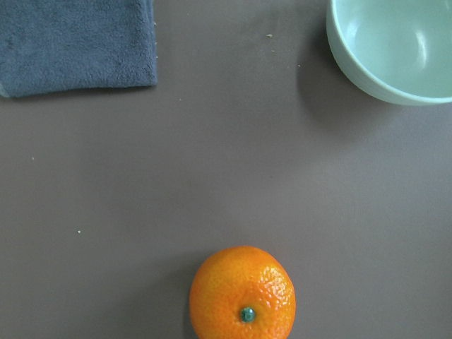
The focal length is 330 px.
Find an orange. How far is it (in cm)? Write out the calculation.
Location: (242, 292)
Edges: (190, 292), (294, 292)
Span in the image = 294 - 190 = 104 px
Physical span ~ 6.8 cm
Depth = focal length * physical span / span in the image = 330 * 6.8 / 104 = 21.6 cm
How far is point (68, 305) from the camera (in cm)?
24.8
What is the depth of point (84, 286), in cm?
25.0
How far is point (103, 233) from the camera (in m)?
0.255
